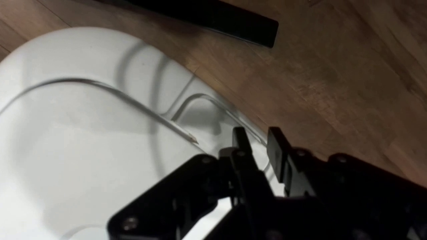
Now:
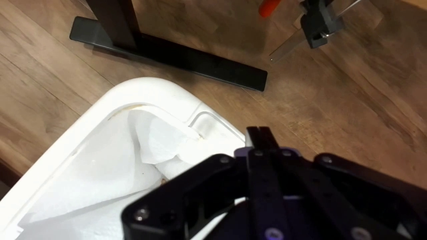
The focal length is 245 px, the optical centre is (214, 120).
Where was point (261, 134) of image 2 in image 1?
on the gripper
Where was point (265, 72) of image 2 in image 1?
[276, 22]
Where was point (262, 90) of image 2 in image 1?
[270, 46]
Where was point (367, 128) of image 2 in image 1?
[386, 93]
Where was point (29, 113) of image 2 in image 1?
out of view
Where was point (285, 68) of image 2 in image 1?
[299, 17]
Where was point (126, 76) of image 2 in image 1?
[99, 25]
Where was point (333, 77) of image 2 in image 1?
[355, 31]
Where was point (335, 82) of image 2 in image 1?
[357, 37]
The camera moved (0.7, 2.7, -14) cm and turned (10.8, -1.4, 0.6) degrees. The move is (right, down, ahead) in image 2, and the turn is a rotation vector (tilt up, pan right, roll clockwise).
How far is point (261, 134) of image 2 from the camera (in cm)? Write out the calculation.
Match in image 1: it moves with the camera, so can't triangulate
Depth by eye ≈ 15.6 cm
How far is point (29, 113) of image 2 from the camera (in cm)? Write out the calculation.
Match in image 1: out of view, so can't triangulate
Depth by eye ≈ 82.1 cm
